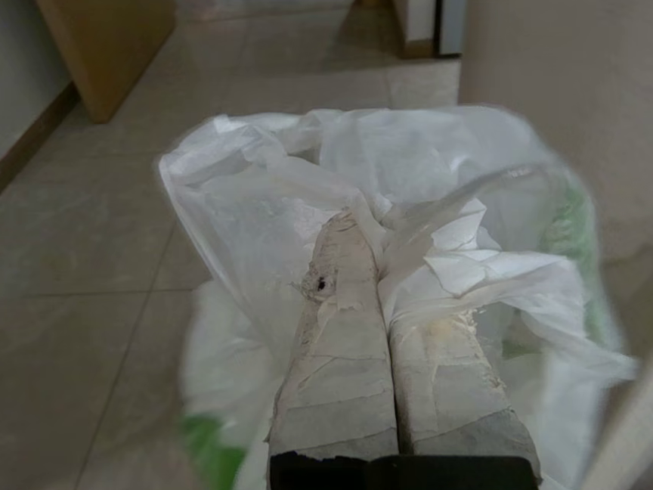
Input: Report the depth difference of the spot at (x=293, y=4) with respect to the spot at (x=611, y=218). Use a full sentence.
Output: The range offset of the spot at (x=293, y=4) beyond the spot at (x=611, y=218) is 2.26 m.
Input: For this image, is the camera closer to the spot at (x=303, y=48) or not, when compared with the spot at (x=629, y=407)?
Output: No.
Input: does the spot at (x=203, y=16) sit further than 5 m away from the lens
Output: No.
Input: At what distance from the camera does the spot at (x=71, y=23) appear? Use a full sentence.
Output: The spot at (x=71, y=23) lies at roughly 1.56 m from the camera.
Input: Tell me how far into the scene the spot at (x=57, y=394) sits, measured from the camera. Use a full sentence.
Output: The image puts the spot at (x=57, y=394) at a depth of 0.95 m.
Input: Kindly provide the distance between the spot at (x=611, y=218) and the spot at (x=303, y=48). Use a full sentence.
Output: The real-world distance between the spot at (x=611, y=218) and the spot at (x=303, y=48) is approximately 2.01 m.
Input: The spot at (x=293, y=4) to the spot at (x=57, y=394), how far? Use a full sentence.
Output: Measured in 3D, the distance from the spot at (x=293, y=4) to the spot at (x=57, y=394) is 2.27 m.
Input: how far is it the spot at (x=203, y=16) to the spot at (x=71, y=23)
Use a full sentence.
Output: As the crow flies, the spot at (x=203, y=16) to the spot at (x=71, y=23) is 1.12 m.
